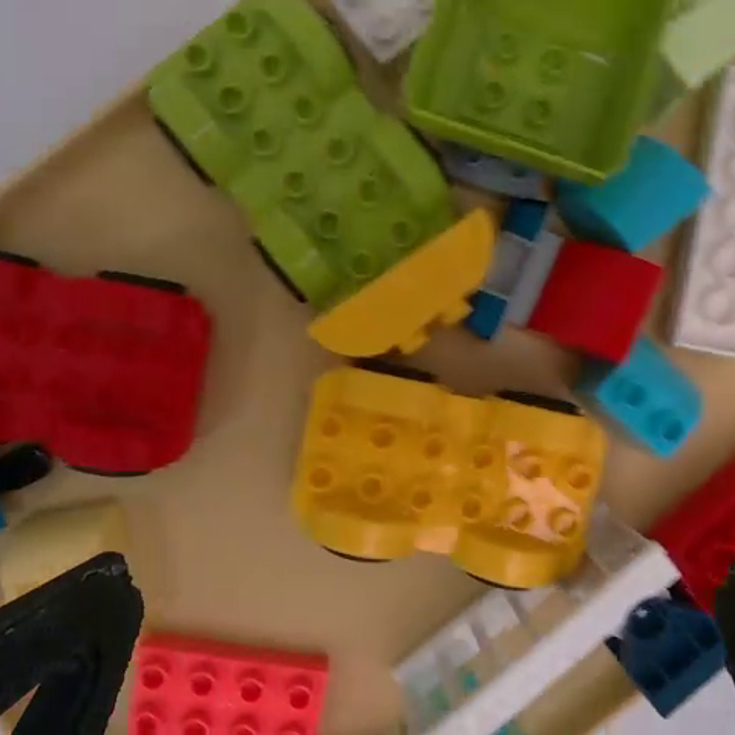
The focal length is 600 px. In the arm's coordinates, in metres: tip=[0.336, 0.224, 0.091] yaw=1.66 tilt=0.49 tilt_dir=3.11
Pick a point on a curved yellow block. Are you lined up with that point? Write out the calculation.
Curved yellow block: at (401, 290)
Going straight down, the gripper lands at: (406, 490)
Error right in the image ~ -0.001 m
Error up in the image ~ 0.062 m
Image right, in the arm's axes = (cos(yaw), sin(yaw)) = (cos(1.66), sin(1.66)) = (-0.089, 0.996)
Image up, in the arm's axes = (-sin(yaw), cos(yaw)) = (-0.996, -0.089)
Move = error right * image right + error up * image up = -0.001 * (-0.089, 0.996) + 0.062 * (-0.996, -0.089) = (-0.062, -0.007) m
New position = tip + move = (0.336, 0.224) + (-0.062, -0.007) = (0.274, 0.217) m
Length of the move = sqrt((-0.062)**2 + (-0.007)**2) = 0.062 m
Lined up (within 0.02 m)? 0.062 >= 0.02, so no
